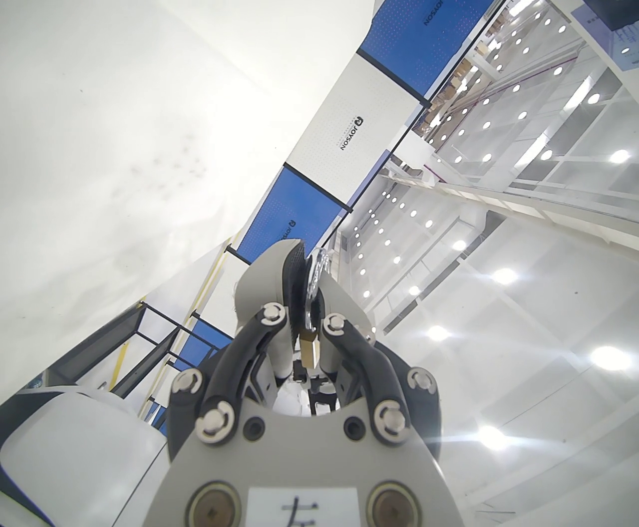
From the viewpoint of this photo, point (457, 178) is 9.10 meters away.
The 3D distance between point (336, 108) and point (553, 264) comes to 6.65 meters.
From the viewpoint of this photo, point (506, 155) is 7.57 meters away.
